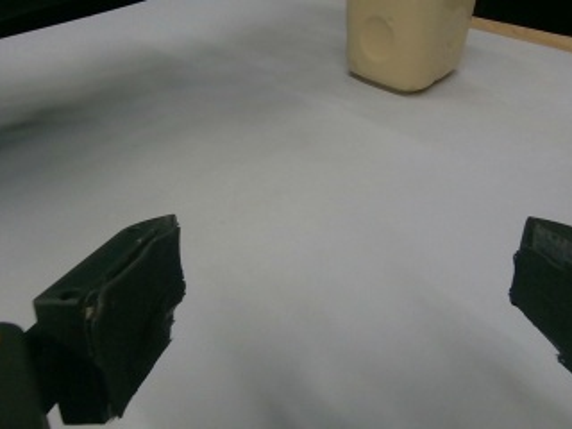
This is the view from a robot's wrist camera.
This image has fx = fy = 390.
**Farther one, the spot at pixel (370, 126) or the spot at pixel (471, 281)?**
the spot at pixel (370, 126)

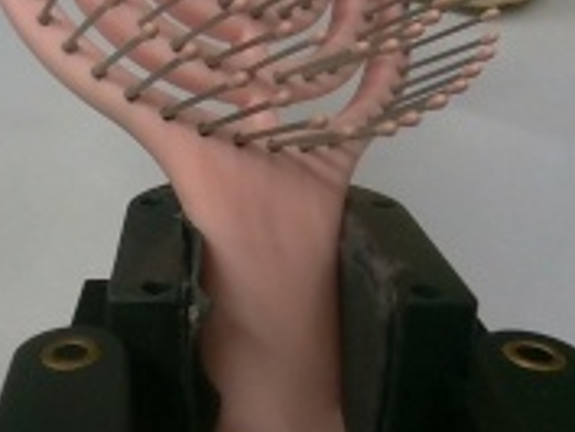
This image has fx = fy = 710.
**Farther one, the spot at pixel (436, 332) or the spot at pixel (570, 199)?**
the spot at pixel (570, 199)

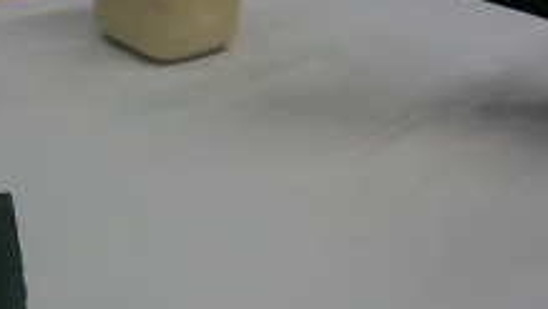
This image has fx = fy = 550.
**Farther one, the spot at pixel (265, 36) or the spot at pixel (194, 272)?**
the spot at pixel (265, 36)

